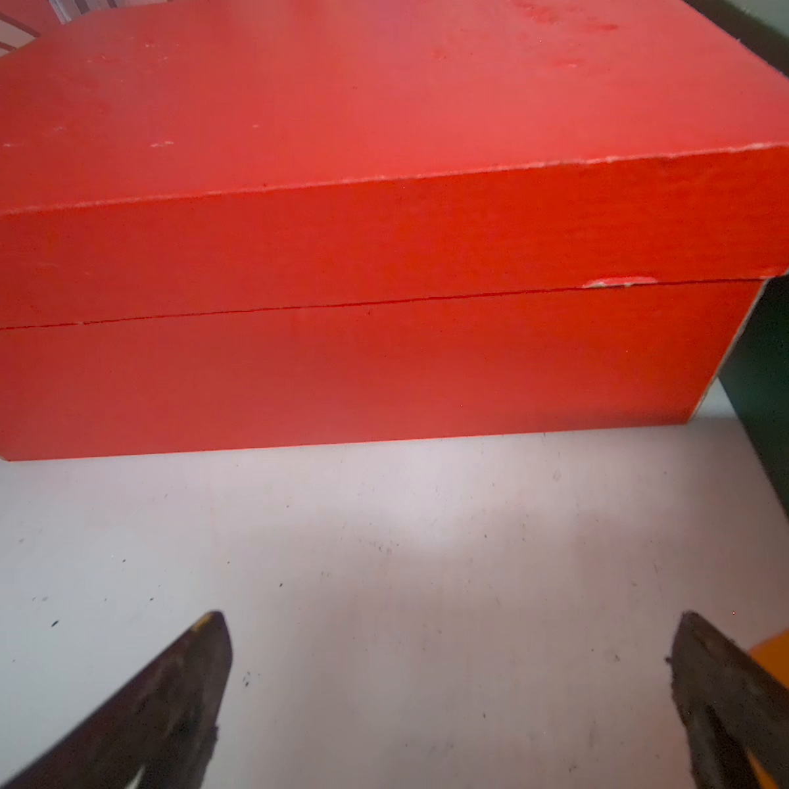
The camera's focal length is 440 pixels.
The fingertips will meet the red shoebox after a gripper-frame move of 2.3 in to the left, 2.8 in up and 2.7 in forward.
